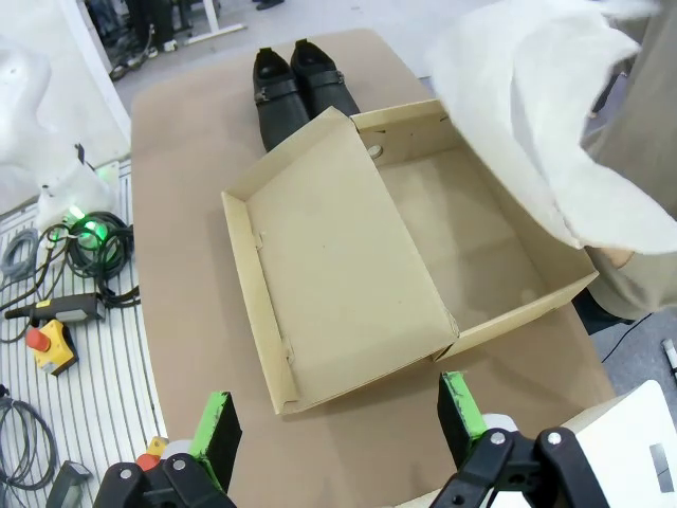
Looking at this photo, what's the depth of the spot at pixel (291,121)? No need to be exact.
62 centimetres

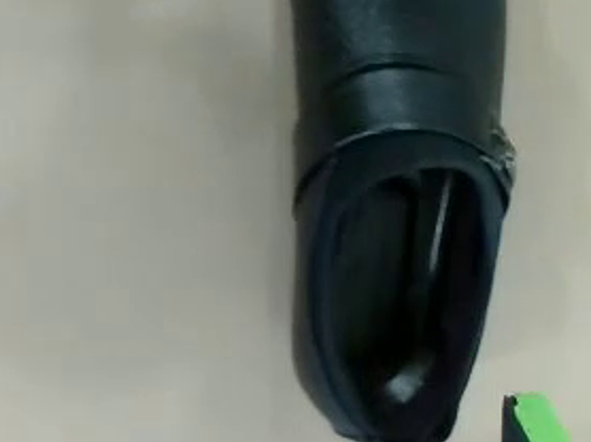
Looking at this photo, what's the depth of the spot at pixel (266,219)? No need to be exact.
33 centimetres

